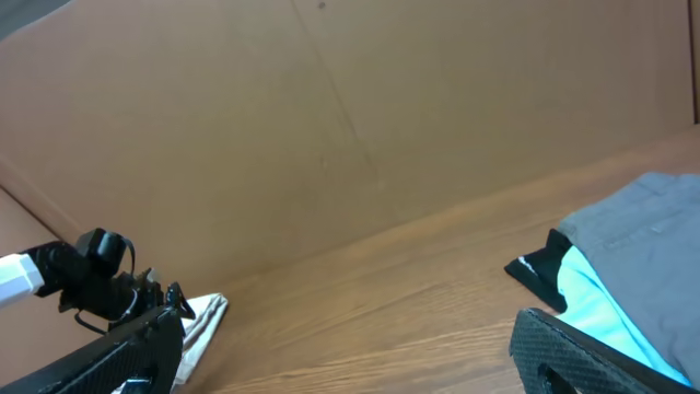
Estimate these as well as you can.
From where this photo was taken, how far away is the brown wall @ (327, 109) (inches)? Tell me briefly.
Close to 30.9 inches.
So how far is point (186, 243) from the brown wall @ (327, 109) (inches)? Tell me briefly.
It comes to 22.4 inches.
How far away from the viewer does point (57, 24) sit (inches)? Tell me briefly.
Roughly 29.1 inches from the viewpoint.
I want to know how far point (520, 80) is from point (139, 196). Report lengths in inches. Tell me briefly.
~37.9 inches
